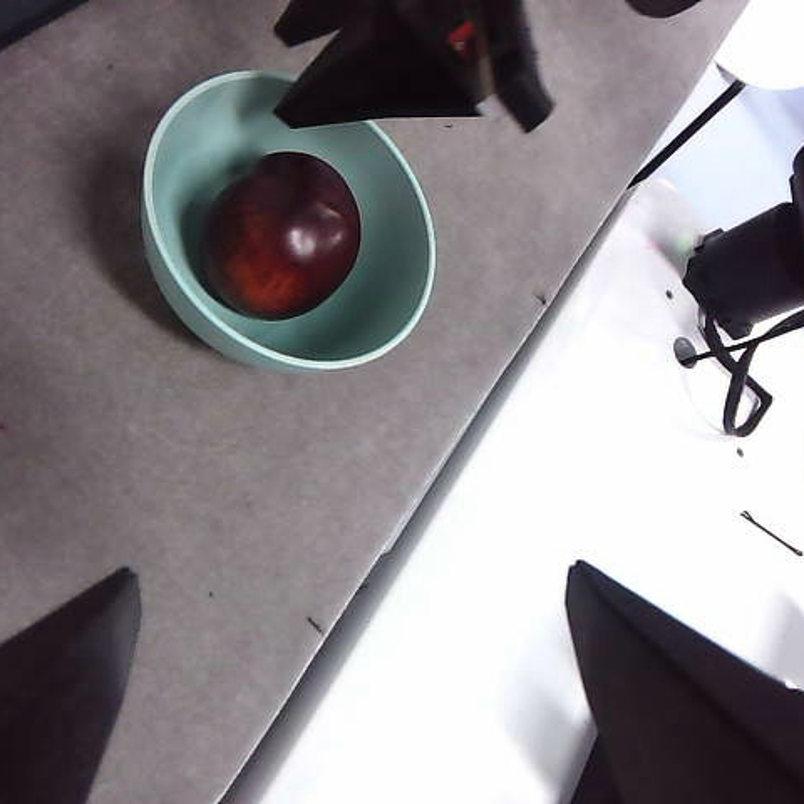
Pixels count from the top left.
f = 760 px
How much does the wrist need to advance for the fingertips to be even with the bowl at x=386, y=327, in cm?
Estimated 18.7 cm.
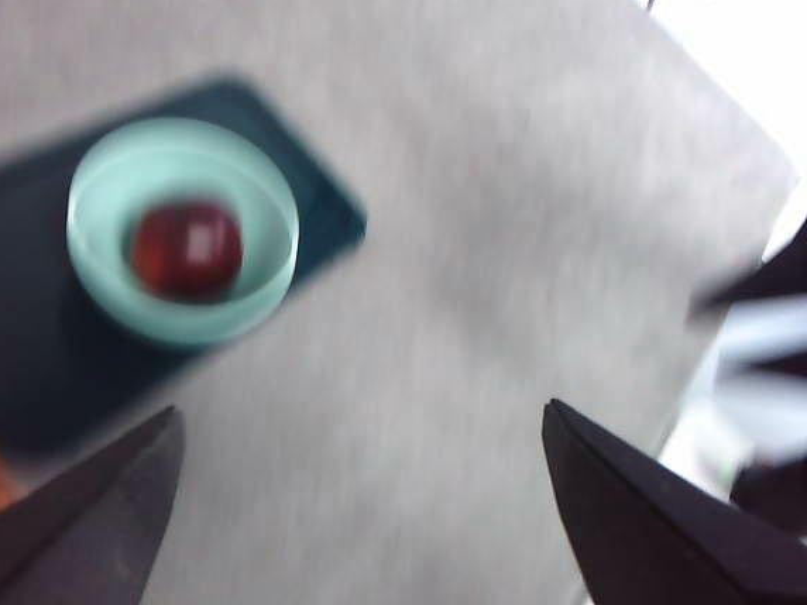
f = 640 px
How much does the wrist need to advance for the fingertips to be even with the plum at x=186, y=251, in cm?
Estimated 23.0 cm.
